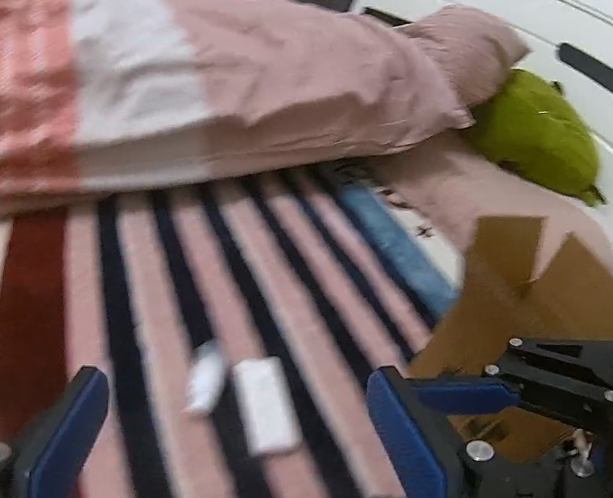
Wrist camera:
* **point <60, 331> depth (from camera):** 29.0 cm.
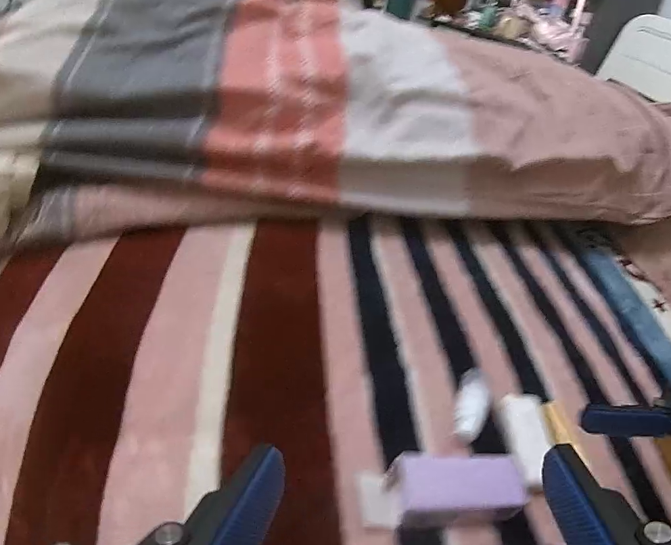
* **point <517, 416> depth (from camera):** 28.3 cm.
